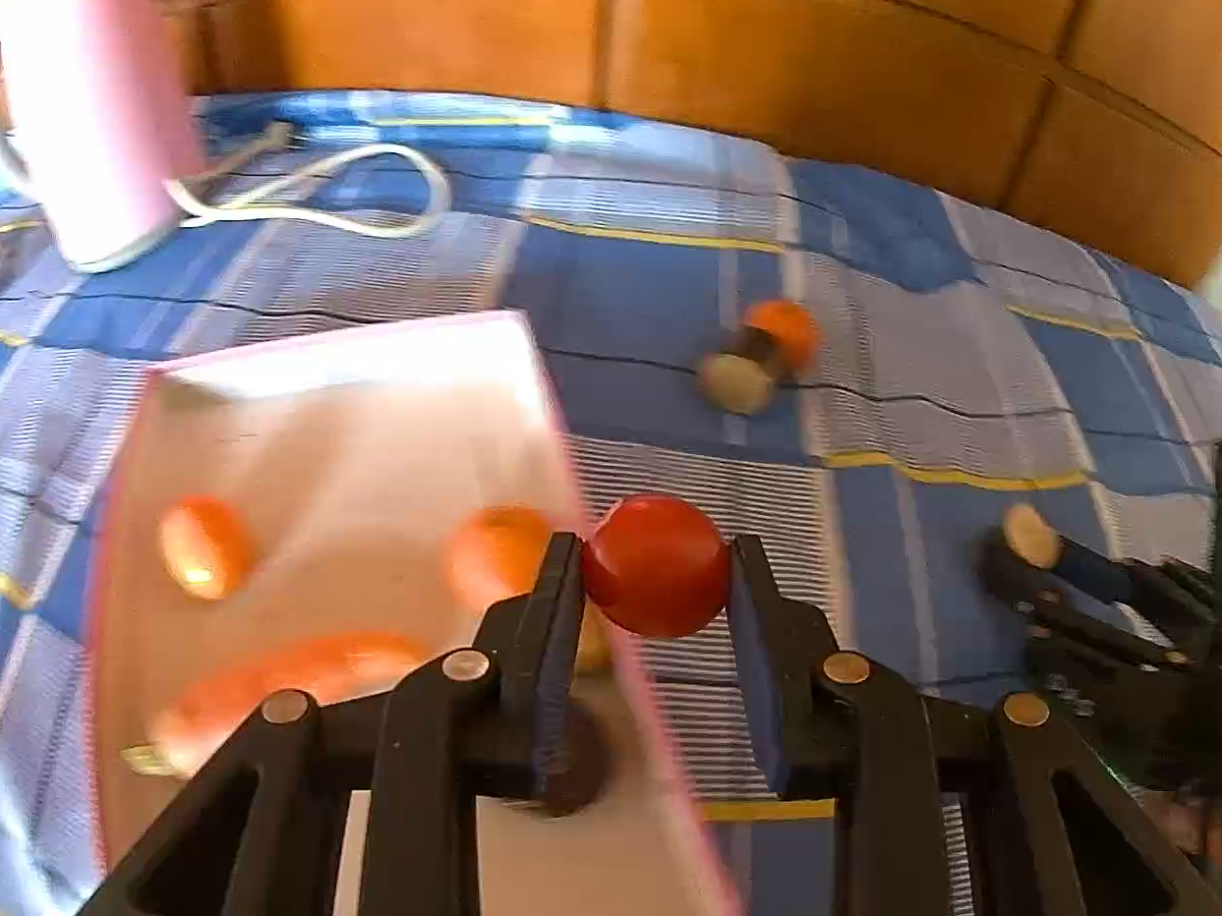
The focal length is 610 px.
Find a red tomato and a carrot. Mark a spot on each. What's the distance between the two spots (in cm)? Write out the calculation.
Red tomato: at (654, 560), depth ≈ 11.1 cm
Carrot: at (359, 662), depth ≈ 16.2 cm
Offset across the image ≈ 10.8 cm
Depth offset = 16.2 - 11.1 = 5.1 cm
Distance = √(offset across the image² + depth offset²) = √(10.8² + 5.1²) = 11.9 cm
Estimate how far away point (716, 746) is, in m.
0.177
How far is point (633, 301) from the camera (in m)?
0.334
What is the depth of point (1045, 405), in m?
0.309
